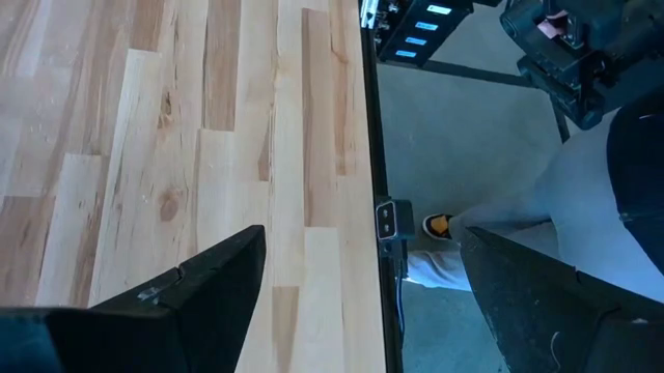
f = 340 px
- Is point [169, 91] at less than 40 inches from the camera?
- yes
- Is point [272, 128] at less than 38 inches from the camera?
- yes
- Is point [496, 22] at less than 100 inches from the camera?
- yes
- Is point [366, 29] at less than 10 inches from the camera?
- no
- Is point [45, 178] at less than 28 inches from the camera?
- yes
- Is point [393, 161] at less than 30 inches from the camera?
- no
